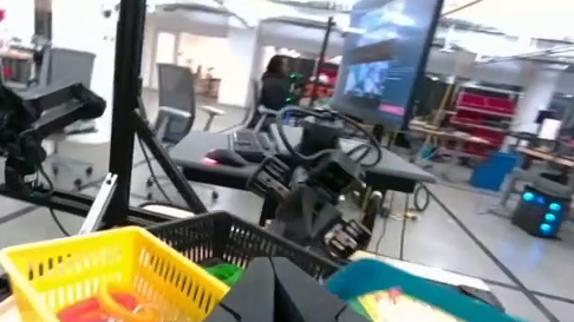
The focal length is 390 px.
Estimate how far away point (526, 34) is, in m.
4.614
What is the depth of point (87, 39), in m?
3.826
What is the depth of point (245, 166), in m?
1.177
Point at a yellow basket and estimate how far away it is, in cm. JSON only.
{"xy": [59, 269], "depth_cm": 29.3}
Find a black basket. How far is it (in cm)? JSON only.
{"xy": [214, 236], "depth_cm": 41.2}
